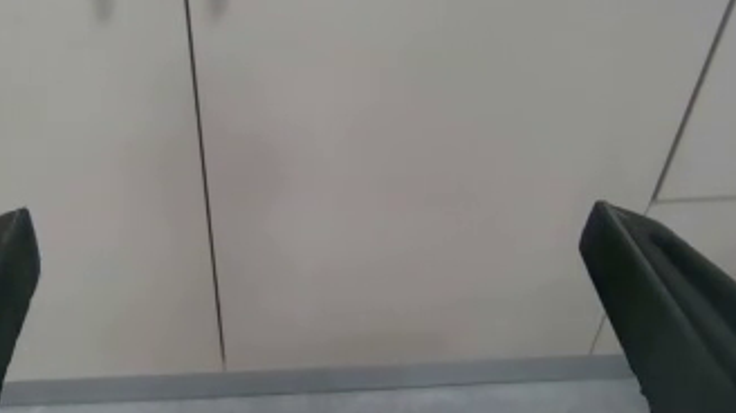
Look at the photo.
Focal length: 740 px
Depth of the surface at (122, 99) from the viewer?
From where the picture was taken, the surface at (122, 99) is about 566 millimeters away.
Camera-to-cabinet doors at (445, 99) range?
The cabinet doors at (445, 99) are at a depth of 618 millimeters.
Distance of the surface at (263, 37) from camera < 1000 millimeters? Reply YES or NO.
YES
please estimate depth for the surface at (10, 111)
In camera coordinates, the surface at (10, 111) has a depth of 553 millimeters.
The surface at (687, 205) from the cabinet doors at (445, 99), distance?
The segment joining the surface at (687, 205) and the cabinet doors at (445, 99) has a length of 279 millimeters.
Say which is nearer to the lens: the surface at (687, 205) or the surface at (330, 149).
The surface at (687, 205) and the surface at (330, 149) differ in depth, and the closer of them is the surface at (330, 149).
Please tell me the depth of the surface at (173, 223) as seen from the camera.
The surface at (173, 223) sits 648 millimeters from the camera.
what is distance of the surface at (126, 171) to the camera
The picture puts the surface at (126, 171) at a depth of 607 millimeters.
